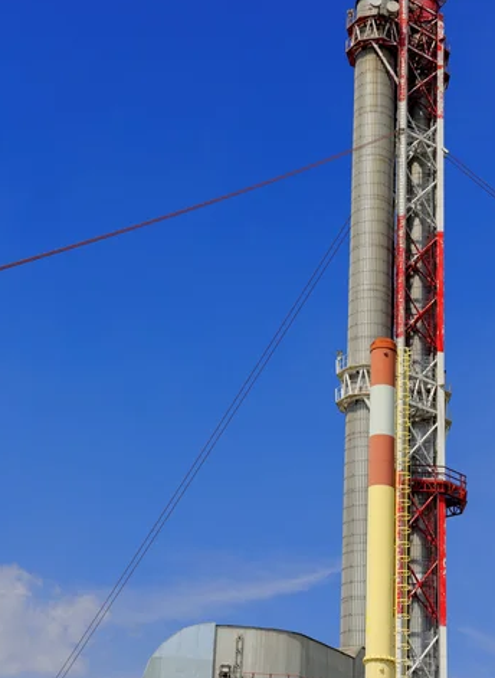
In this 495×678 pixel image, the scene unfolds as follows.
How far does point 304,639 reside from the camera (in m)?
71.6

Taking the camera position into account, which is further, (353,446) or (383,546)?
(353,446)

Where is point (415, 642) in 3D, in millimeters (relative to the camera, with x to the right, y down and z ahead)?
(9906, 17945, 74927)

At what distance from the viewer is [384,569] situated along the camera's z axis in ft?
200

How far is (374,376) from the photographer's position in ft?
218

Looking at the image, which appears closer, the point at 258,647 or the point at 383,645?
the point at 383,645

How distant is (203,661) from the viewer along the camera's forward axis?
7007 cm

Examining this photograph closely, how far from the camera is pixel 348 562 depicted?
77.3 metres

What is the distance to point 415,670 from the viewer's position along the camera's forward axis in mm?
73999

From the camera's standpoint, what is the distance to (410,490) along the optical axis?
252 ft

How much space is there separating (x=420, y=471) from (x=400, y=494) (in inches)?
238

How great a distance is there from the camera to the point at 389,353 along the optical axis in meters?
66.5

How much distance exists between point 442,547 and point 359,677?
9.12 meters

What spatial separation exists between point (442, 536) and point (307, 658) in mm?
11679

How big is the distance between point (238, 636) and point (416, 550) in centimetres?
1282

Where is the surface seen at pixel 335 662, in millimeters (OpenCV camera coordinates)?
(5090, 18624, 72961)

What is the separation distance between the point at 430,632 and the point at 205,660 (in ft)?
46.9

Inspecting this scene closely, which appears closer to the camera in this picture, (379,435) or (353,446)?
(379,435)

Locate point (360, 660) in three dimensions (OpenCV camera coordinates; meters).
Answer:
(6.64, 18.85, 74.52)

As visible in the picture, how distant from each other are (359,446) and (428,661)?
13.6 meters

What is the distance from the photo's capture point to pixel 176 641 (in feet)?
232
